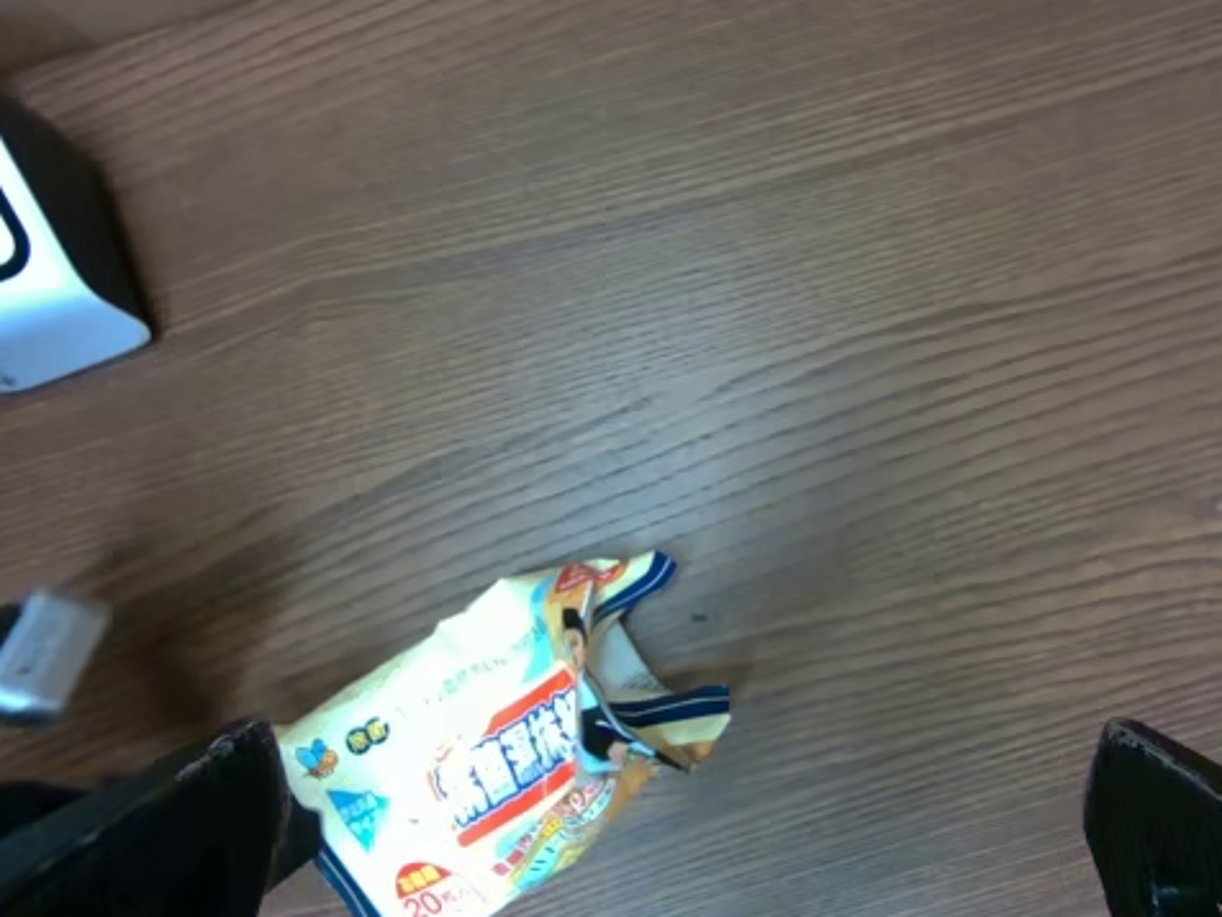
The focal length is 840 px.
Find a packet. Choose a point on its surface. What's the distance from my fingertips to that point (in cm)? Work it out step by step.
Where the fingertips would meet: at (678, 764), depth ≈ 9.5 cm
Packet: at (468, 761), depth ≈ 35.8 cm
Ahead = object depth − fingertip depth = 35.8 − 9.5 = 26.3 cm
Right of the fingertips ≈ -9.1 cm
Down from the fingertips ≈ 9.6 cm
Distance = √(ahead² + right² + down²) = √(26.3² + (-9.1)² + 9.6²) = 29.4 cm
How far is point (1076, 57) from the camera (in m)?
0.406
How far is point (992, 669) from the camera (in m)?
0.387
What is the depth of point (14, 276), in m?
0.353
